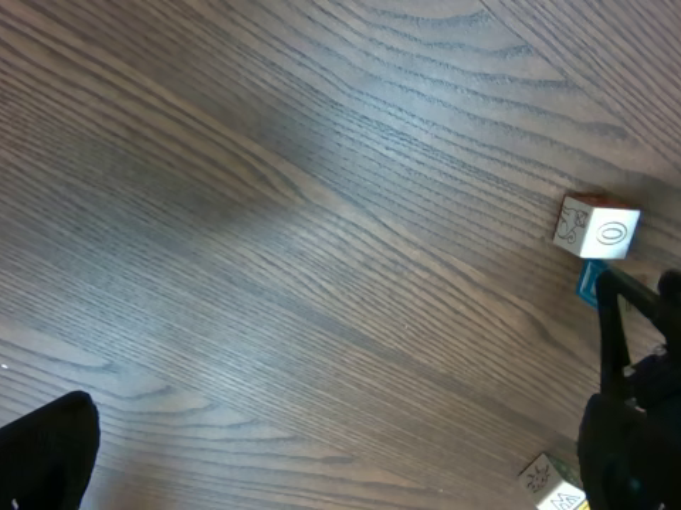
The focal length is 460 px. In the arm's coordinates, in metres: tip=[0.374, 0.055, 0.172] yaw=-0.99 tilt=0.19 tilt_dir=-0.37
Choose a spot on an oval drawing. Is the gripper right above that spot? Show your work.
Oval drawing: pixel (610, 233)
Going straight down, the gripper lands at: (282, 208)
Gap right in the image ≈ 0.186 m
Gap up in the image ≈ -0.011 m
Image right, in the arm's axes = (cos(yaw), sin(yaw)) = (cos(-0.99), sin(-0.99)) = (0.549, -0.836)
Image up, in the arm's axes = (-sin(yaw), cos(yaw)) = (0.836, 0.549)
Move = gap right × image right + gap up × image up = 0.186 × (0.549, -0.836) + (-0.011) × (0.836, 0.549) = (0.093, -0.162) m
New position = tip + move = (0.374, 0.055) + (0.093, -0.162) = (0.467, -0.107) m
Distance to move = √(0.093² + (-0.162)²) = 0.187 m
Lined up (within 0.02 m)? 0.187 ≥ 0.02, so no
